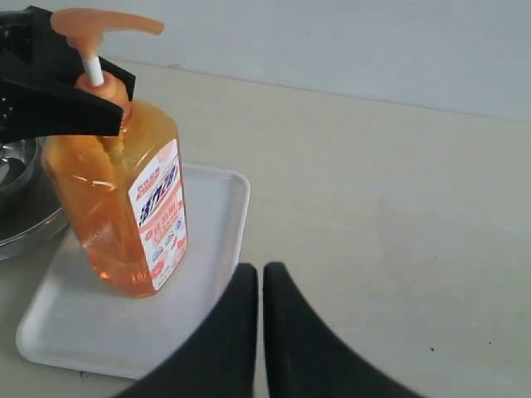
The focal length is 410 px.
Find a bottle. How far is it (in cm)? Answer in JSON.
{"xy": [117, 191], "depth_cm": 28.1}
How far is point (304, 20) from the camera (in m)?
0.587
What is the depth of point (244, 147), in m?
0.593
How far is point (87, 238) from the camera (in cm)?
32.8
